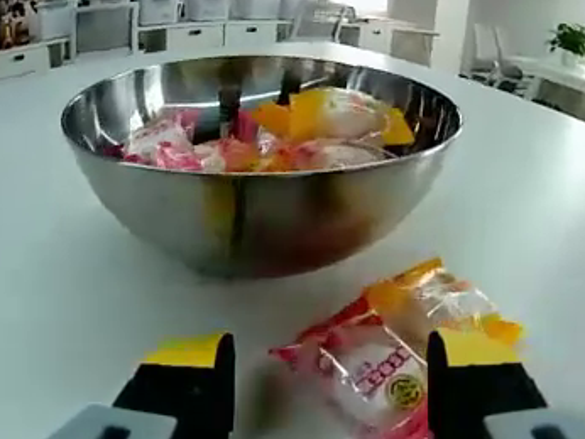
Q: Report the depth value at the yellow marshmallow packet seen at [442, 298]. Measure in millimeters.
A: 151 millimeters
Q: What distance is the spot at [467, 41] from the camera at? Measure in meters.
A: 3.947 meters
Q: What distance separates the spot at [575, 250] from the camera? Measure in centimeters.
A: 19.9 centimeters
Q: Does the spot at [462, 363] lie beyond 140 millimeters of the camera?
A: no
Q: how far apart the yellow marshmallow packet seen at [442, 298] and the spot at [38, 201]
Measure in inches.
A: 11.3 inches
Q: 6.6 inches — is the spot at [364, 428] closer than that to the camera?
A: yes
